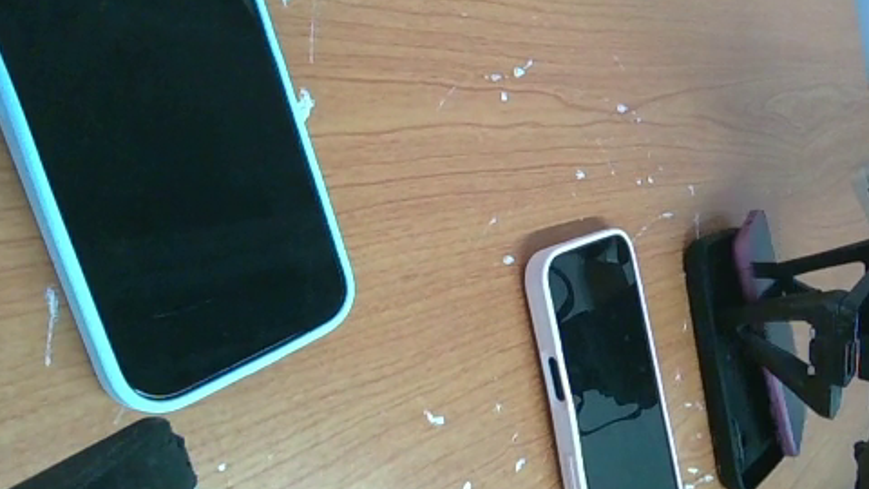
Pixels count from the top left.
Is the black phone case located at (744, 437) left or right of the robot hand? Reply in plain English. -> Aligning the TCP with the black phone case located at (744, 437) requires a shift to the right.
How far is the black phone case located at (744, 437) beyond where the jaws currently end, along the gripper axis? In mm, please. Reply in plain English. -> In the pointing direction, the distance still to close between the jaws and the black phone case located at (744, 437) is 250 mm.
